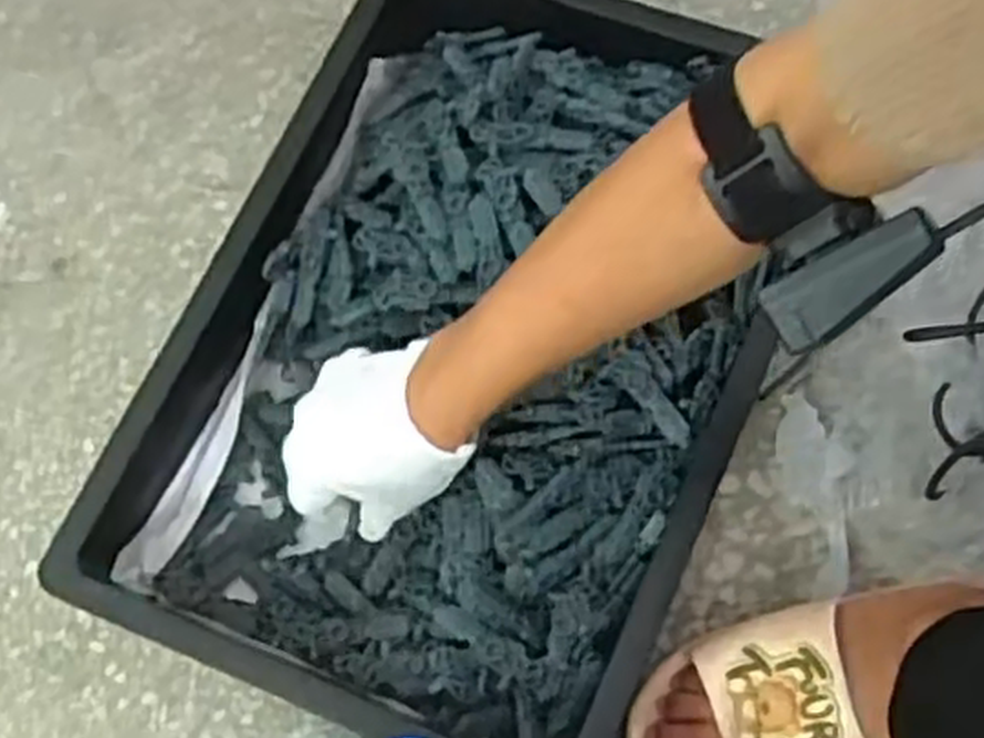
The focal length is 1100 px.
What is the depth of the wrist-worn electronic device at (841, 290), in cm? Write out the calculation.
Opposite edges: (775, 331), (930, 221)
Actual span ≈ 7.3 cm
Apparent span = √((930 - 775)² + (331 - 221)²) = 190 px
Distance from the camera = focal length × actual span / apparent span = 1100 × 7.3 / 190 = 42.3 cm
